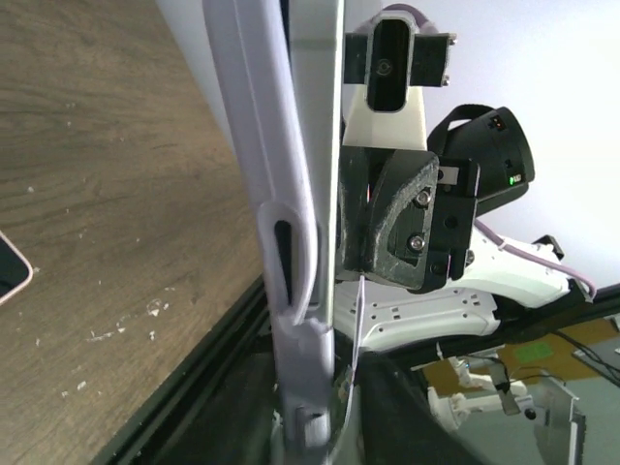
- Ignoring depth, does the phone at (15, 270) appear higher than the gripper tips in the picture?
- Yes.
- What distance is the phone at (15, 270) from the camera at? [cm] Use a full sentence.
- From the viewpoint of this photo, the phone at (15, 270) is 29.4 centimetres away.
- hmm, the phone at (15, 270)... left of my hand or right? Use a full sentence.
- For alignment with the phone at (15, 270), the direction of travel is left.
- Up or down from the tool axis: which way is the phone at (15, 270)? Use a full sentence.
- For pointing at the phone at (15, 270), the required vertical shift in gripper coordinates is down.
